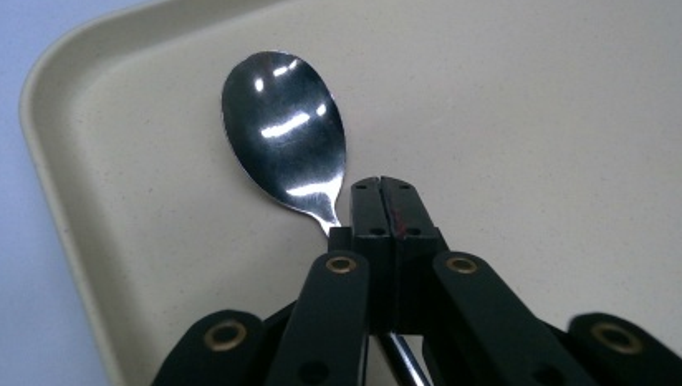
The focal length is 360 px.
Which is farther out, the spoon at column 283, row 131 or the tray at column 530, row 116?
tray

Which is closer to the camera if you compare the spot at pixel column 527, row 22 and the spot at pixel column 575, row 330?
spot at pixel column 575, row 330

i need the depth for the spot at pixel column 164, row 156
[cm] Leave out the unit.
11.8

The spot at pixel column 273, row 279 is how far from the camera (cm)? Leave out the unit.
10.6

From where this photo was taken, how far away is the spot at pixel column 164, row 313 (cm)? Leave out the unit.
10.0

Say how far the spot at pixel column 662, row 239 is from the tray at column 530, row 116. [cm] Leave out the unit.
6.1

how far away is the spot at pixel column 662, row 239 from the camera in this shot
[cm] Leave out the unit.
12.1

